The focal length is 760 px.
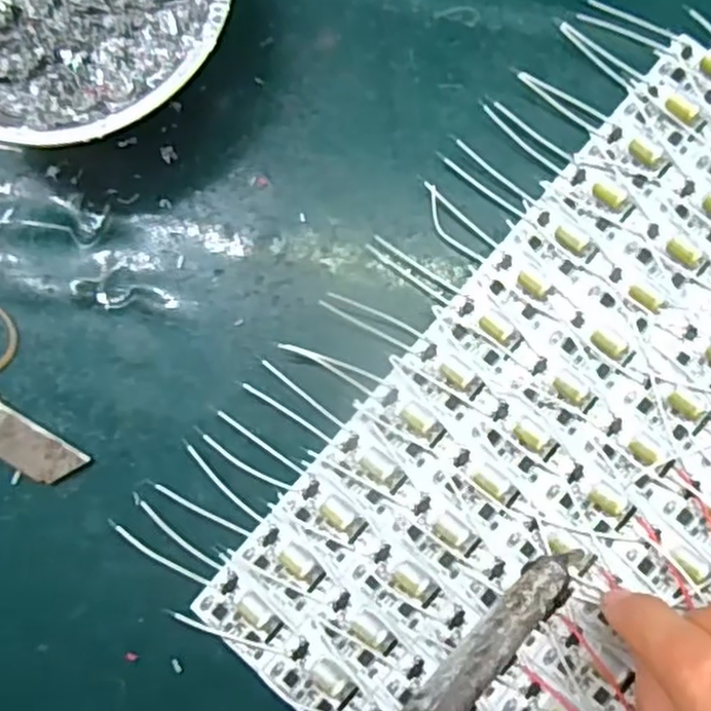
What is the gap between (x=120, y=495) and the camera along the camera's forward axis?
0.29 metres

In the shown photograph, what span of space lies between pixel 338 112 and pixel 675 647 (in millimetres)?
228

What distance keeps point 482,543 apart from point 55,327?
0.608ft

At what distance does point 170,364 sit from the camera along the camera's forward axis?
0.983ft

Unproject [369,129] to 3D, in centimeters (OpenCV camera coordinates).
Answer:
(0.6, -9.0, 30.5)

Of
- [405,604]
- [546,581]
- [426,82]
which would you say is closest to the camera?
[546,581]

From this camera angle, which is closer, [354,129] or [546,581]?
[546,581]

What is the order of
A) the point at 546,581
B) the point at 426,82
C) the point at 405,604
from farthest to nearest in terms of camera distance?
the point at 426,82, the point at 405,604, the point at 546,581

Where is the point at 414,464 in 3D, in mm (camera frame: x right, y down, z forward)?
(22, 40, 280)

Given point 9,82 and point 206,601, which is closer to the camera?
point 206,601

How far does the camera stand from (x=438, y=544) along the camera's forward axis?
0.900 ft

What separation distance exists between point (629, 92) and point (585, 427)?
0.433 ft

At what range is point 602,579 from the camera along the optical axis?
0.866ft

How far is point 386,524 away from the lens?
279mm

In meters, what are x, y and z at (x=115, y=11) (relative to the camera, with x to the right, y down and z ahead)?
(-0.097, -0.140, 0.317)

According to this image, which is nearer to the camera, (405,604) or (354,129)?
(405,604)

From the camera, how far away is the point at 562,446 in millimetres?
275

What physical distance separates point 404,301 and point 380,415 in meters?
0.04

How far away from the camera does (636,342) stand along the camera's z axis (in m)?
0.28

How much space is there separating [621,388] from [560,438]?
1.14 inches

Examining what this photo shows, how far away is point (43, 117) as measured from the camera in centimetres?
30.6

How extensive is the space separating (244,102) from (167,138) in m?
0.03

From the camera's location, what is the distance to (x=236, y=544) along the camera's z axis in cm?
28.5
